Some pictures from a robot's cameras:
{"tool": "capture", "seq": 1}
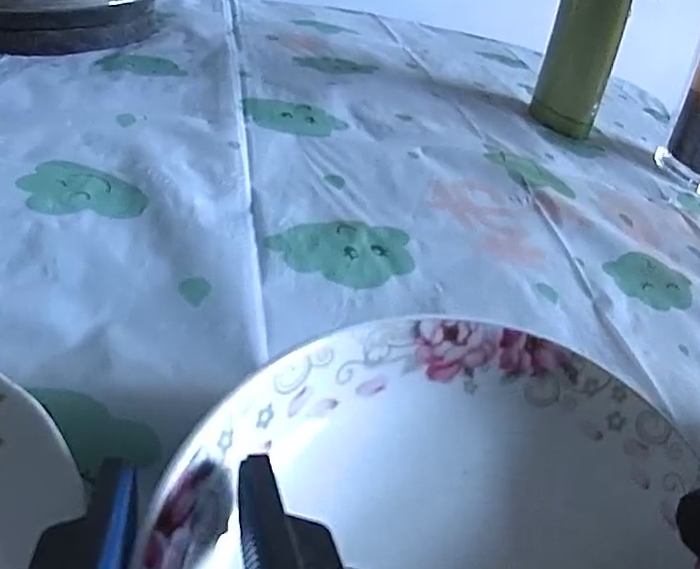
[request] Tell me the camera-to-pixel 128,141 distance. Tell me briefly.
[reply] I'd estimate 288 mm.
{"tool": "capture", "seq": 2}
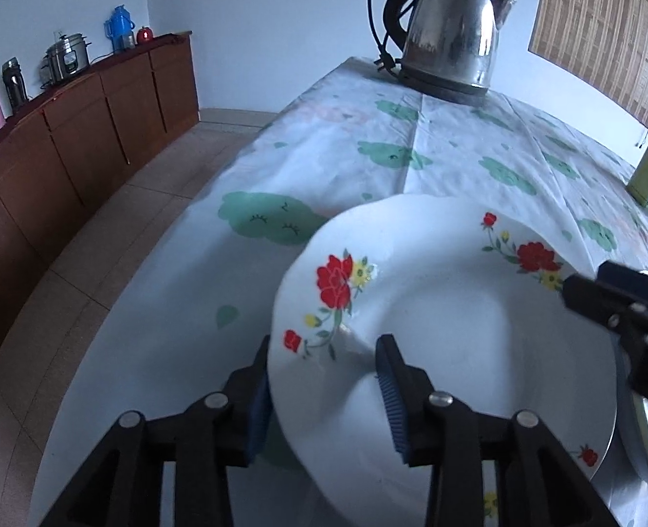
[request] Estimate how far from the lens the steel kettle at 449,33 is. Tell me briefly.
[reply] It's about 321 mm away.
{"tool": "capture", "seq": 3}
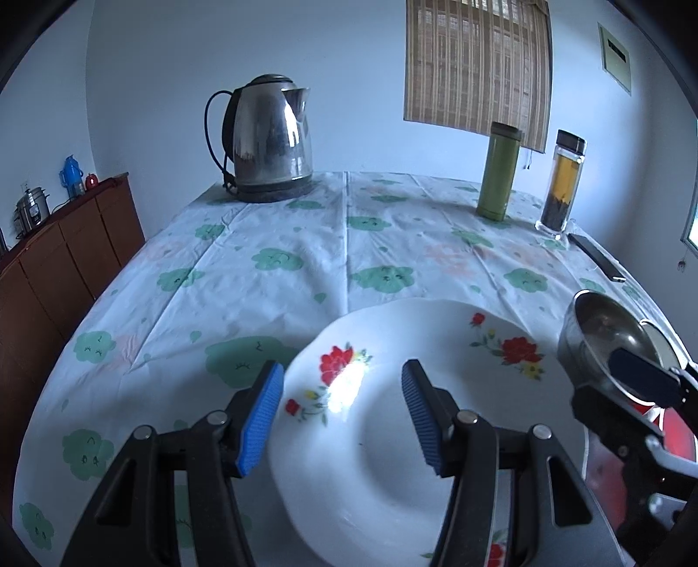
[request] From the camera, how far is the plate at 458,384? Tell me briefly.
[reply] Estimated at 158 mm.
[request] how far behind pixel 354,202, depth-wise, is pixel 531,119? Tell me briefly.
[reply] by 805 mm
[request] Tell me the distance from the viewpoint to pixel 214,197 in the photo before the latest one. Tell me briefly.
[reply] Around 192 mm.
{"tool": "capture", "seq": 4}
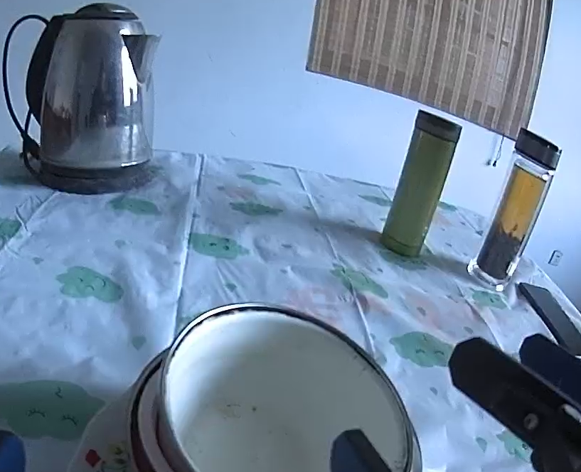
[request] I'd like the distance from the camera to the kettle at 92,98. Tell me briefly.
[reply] I'd say 489 mm.
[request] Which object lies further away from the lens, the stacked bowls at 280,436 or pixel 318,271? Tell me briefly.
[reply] I'd go with pixel 318,271.
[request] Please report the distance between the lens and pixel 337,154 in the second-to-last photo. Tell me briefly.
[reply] About 1546 mm.
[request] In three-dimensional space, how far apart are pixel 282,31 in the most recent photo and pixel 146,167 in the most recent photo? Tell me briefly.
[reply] The distance is about 1334 mm.
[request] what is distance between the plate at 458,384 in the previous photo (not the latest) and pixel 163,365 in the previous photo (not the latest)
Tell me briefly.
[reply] Close to 218 mm.
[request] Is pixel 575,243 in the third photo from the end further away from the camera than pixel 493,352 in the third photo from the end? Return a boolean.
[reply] true
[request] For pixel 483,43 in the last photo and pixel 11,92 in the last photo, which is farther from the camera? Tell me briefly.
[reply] Pixel 483,43 in the last photo lies farther out.
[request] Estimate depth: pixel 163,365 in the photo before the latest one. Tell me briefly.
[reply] Roughly 171 mm.
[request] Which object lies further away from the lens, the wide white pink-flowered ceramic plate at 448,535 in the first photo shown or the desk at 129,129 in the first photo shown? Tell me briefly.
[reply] That's the desk.
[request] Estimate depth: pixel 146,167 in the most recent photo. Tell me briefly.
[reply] I'd estimate 572 mm.
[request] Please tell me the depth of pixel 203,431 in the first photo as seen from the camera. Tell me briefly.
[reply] 116 mm from the camera.
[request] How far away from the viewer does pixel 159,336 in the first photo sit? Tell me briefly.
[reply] Roughly 188 mm from the viewpoint.
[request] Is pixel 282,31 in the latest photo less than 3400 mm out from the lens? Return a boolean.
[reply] true
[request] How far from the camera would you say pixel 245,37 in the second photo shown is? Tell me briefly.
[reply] 1469 mm.
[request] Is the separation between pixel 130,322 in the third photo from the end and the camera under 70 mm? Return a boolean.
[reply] false
